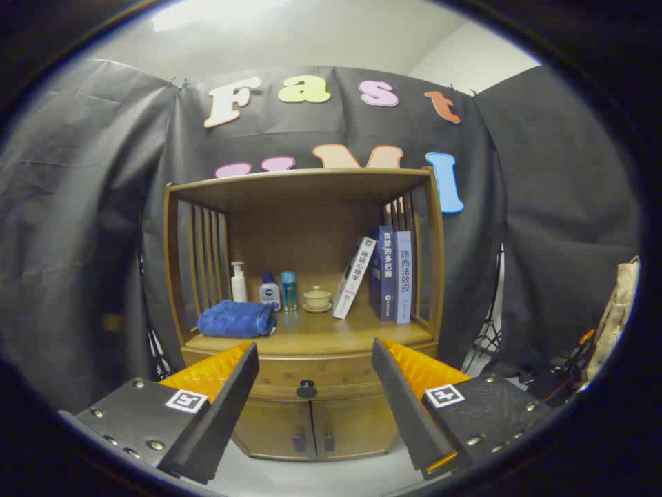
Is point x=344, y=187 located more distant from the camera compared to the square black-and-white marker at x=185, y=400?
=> Yes
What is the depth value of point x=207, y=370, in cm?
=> Roughly 8.7 cm from the viewpoint.
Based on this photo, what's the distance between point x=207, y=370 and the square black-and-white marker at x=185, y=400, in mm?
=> Just about 36 mm.
